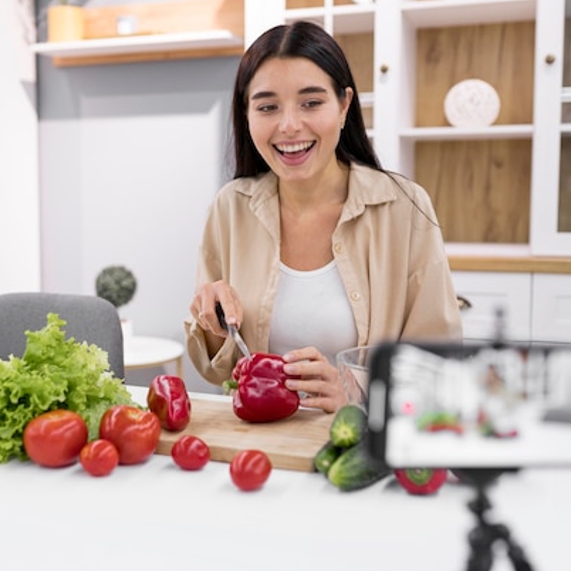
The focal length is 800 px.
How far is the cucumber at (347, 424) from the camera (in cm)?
99.5
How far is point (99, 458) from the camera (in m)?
1.03
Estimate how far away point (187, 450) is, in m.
1.06
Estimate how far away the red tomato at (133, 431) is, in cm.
107.0
